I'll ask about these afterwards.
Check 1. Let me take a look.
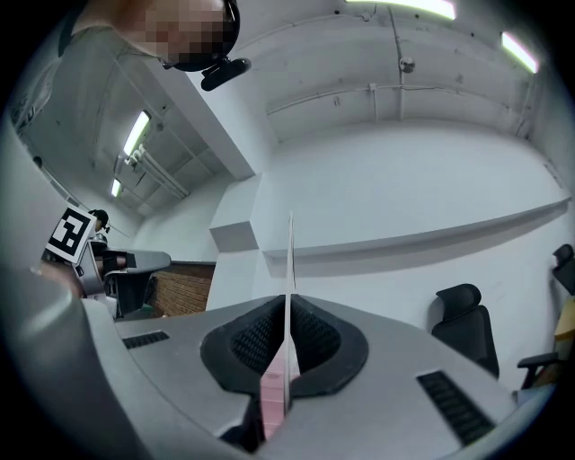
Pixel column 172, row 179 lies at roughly 85 inches from the camera.
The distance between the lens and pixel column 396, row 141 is 40 inches.
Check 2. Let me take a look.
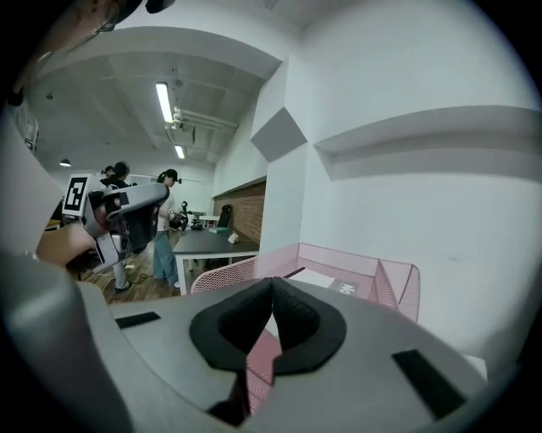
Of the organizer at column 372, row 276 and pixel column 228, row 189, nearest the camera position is the organizer at column 372, row 276.
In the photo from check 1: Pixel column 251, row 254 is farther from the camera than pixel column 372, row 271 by 7 inches.
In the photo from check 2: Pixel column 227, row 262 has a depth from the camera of 87 inches.
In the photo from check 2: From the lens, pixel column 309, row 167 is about 23 inches away.
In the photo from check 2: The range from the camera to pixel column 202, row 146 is 157 inches.
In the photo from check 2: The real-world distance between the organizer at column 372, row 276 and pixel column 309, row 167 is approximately 20 inches.
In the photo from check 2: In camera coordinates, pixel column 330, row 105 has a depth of 19 inches.
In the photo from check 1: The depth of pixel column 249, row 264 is 34 inches.
